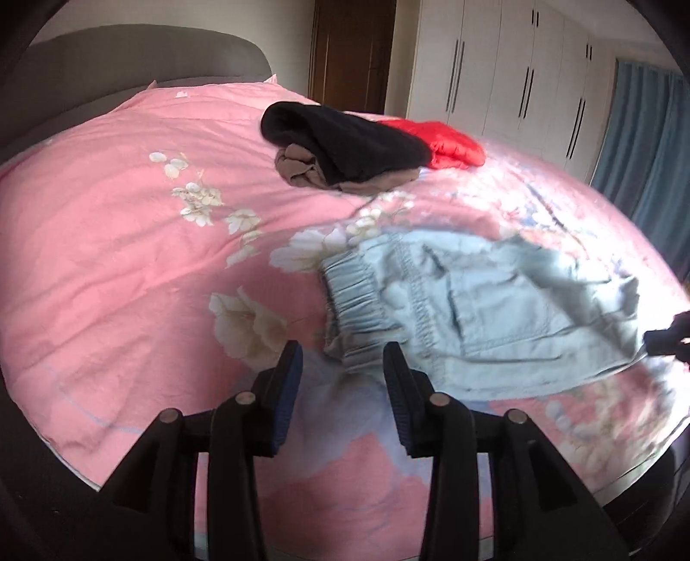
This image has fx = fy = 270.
Query: Which is nearer to the camera, would you say: the spot at <512, 278> or the spot at <388, 419>?
Result: The spot at <388, 419>.
Query: Which is nearer to the camera, would you say: the spot at <305, 377> or the spot at <472, 112>?
Result: The spot at <305, 377>.
Query: Which is nearer to the camera, would you say: the spot at <216, 265> or the spot at <276, 311>?
Result: The spot at <276, 311>.
Query: what is distance of the spot at <355, 252> to the camera
Result: Roughly 0.222 metres.
